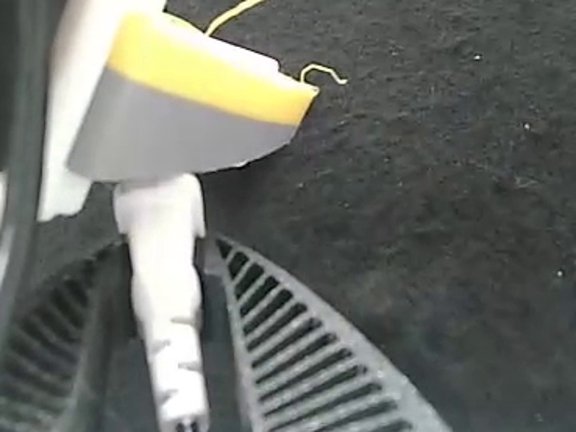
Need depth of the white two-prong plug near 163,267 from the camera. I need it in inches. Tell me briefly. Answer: It's roughly 4.7 in from the lens.
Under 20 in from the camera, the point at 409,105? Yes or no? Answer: Yes.
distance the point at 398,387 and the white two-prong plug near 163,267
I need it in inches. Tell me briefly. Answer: Around 1.8 in, point to point.
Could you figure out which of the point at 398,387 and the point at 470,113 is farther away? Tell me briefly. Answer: The point at 470,113 is further away.
